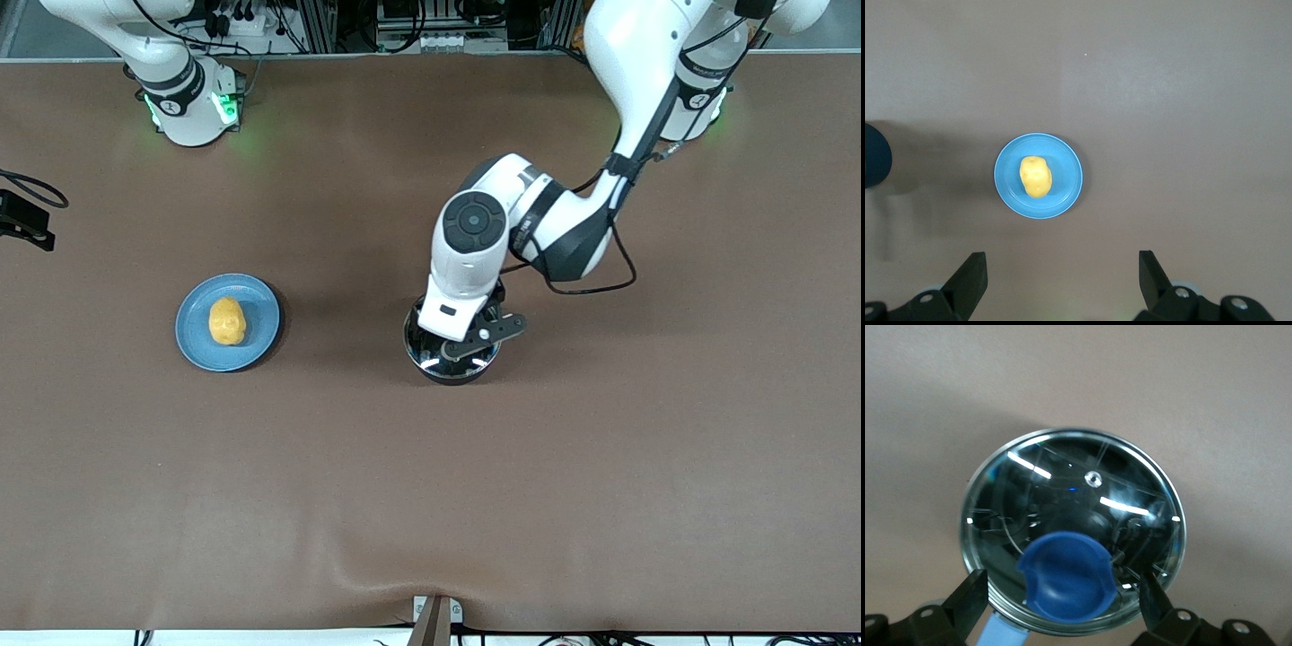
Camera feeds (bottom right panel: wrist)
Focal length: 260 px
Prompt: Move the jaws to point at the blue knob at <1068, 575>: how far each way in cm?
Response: 0.3 centimetres to the right / 1.2 centimetres up

